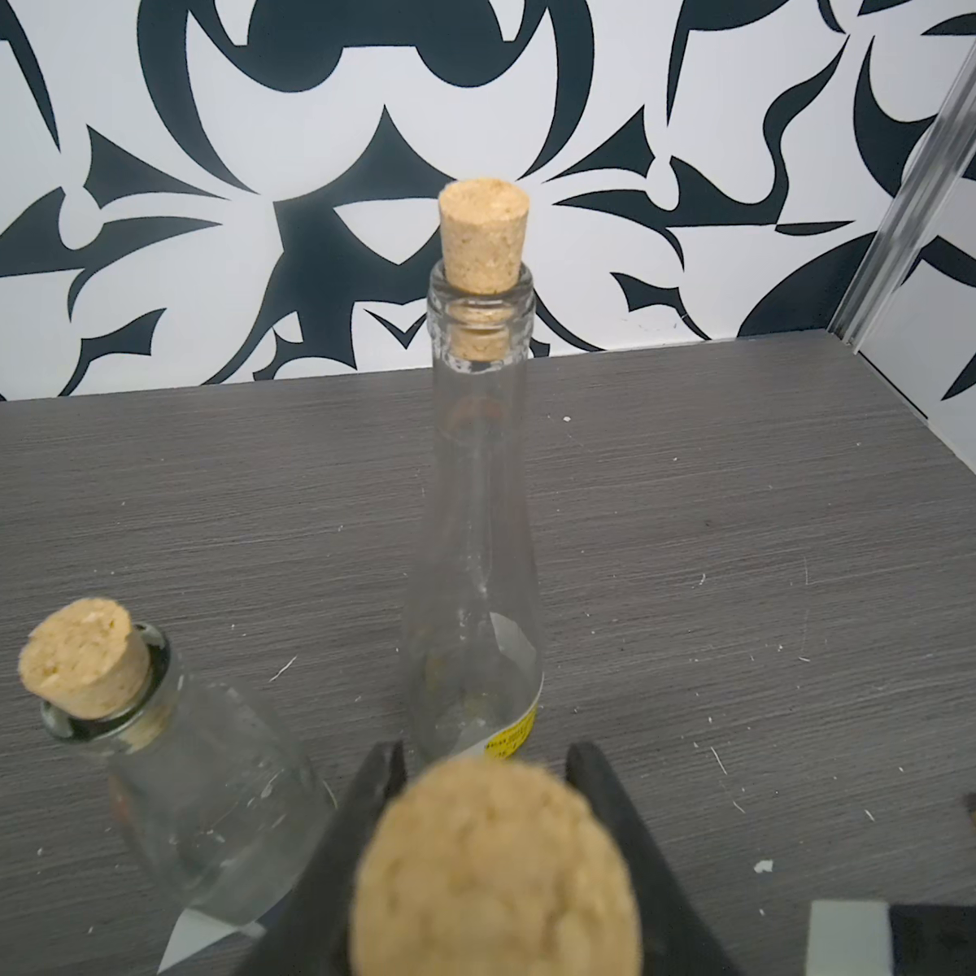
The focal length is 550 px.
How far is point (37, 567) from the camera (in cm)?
45.2
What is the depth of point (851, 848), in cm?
33.7
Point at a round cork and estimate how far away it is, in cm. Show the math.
Position in the image: (83, 665)
Opposite edges: (55, 611), (112, 715)
Size in the image = √((112 - 55)² + (715 - 611)²) = 119 px
Actual size ≈ 2.6 cm
Depth = focal length · actual size / size in the image = 550 · 2.6 / 119 = 12.0 cm
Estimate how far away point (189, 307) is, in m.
0.57
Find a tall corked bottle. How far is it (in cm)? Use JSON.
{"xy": [473, 601], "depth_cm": 21.2}
